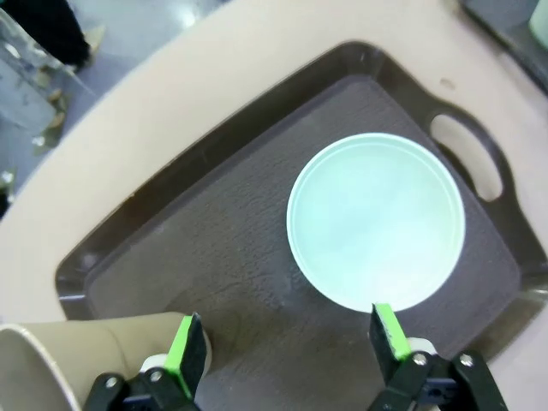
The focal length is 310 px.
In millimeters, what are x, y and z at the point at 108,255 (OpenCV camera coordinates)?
(-159, 43, 268)

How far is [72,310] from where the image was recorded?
0.826ft

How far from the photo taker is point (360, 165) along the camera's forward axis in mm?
204

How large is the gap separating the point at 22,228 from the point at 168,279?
238 millimetres

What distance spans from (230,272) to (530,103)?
34.1 cm

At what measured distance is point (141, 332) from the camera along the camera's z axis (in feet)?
0.540

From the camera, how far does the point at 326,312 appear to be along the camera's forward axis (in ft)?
0.747

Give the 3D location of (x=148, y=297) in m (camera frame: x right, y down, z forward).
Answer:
(-0.110, 0.077, 0.253)

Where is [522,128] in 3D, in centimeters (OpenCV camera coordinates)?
(24.3, -8.0, 22.4)

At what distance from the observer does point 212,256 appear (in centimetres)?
25.0

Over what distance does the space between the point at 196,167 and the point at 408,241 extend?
0.588 ft

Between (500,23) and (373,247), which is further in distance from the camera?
(500,23)

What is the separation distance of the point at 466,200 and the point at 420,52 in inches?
5.99

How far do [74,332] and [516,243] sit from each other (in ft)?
1.015

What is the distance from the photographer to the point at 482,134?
0.654ft

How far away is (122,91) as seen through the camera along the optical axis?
1.005 feet

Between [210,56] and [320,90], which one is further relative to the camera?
[210,56]

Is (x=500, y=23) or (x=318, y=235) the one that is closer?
(x=318, y=235)

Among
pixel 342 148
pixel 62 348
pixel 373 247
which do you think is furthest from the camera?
pixel 373 247

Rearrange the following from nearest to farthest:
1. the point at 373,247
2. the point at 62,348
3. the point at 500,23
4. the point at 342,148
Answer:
the point at 62,348 < the point at 342,148 < the point at 373,247 < the point at 500,23

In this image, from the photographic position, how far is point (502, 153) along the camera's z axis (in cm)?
19.1

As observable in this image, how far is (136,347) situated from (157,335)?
31mm

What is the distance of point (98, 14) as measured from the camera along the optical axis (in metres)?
1.579
